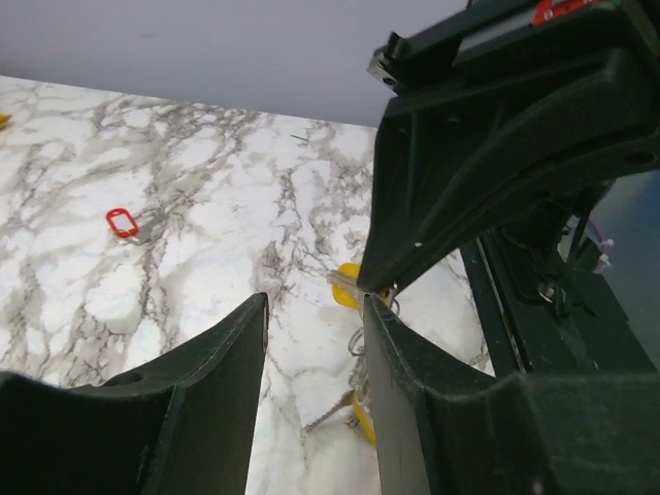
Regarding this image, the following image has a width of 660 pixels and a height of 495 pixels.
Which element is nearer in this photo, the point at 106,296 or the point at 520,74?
the point at 520,74

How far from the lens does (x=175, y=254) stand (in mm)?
394

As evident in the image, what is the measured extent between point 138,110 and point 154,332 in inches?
15.76

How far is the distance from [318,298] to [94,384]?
0.190 meters

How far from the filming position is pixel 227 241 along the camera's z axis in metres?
0.416

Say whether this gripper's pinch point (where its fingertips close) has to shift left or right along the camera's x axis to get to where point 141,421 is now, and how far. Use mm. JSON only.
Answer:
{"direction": "left", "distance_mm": 17}

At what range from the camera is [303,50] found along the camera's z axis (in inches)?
24.07

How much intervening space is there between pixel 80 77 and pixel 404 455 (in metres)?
0.785

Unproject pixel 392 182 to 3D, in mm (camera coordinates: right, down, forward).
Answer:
(27, -32, 186)

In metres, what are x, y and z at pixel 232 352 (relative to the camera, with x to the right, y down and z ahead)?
(-0.023, 0.023, 0.091)

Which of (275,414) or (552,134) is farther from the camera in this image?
(275,414)

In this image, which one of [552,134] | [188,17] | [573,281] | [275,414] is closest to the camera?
[552,134]

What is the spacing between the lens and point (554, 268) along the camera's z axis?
439 mm

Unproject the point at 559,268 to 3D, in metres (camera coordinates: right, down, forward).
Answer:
(0.250, 0.018, 0.442)

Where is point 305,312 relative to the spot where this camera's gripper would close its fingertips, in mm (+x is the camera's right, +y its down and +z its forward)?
(-18, 36, 215)

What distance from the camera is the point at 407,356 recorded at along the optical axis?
0.088m

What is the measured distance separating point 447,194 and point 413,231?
0.079 ft

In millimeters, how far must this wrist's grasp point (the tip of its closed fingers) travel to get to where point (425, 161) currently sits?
74

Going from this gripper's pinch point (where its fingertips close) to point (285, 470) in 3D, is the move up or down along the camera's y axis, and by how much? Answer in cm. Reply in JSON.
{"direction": "down", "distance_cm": 12.7}

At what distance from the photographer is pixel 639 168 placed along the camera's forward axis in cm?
12.8

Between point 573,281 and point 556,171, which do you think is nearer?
point 556,171

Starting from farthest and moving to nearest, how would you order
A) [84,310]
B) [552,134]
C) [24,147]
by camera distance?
[24,147] > [84,310] > [552,134]

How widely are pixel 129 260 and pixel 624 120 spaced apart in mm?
387

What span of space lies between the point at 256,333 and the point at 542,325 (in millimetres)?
358

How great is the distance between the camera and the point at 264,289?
14.88 inches

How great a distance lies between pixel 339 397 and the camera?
1.016 feet

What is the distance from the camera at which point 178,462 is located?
0.062 meters
